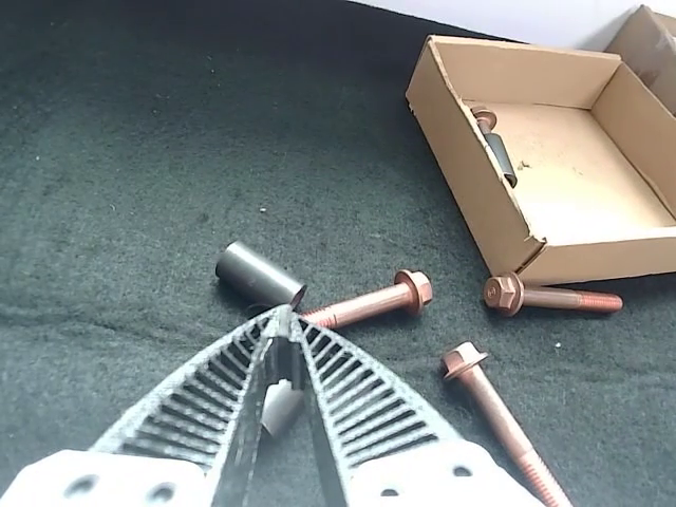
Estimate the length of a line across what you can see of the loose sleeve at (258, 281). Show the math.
Actual size ≈ 1.7 cm
Endpoints: (246, 299), (271, 262)
Size in the image = √((271 - 246)² + (299 - 262)²) = 45 px
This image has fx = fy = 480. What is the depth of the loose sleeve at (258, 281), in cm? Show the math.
Distance from the camera = focal length × actual size / size in the image = 480 × 1.7 / 45 = 18.1 cm
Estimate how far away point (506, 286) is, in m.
0.207
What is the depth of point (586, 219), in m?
0.267
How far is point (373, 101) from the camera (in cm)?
28.8
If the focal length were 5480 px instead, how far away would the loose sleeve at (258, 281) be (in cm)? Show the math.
Distance from the camera = focal length × actual size / size in the image = 5480 × 1.7 / 45 = 207.0 cm
